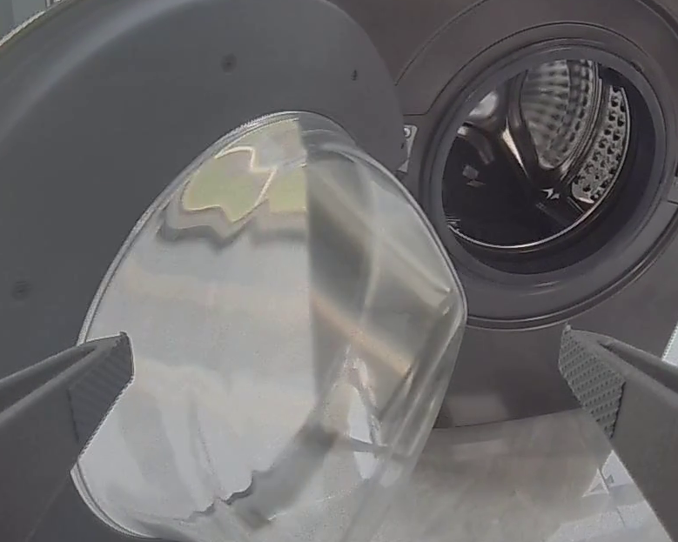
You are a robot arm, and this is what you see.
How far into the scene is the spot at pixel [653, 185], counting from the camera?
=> 0.514 m.
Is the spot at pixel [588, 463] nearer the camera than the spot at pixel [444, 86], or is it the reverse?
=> The spot at pixel [444, 86].
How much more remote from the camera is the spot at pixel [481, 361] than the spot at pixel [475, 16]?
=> 0.284 m.
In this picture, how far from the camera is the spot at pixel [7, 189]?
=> 0.130 m.
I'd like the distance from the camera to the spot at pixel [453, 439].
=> 0.764 m.
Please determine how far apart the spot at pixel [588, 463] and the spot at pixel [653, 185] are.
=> 0.462 m.
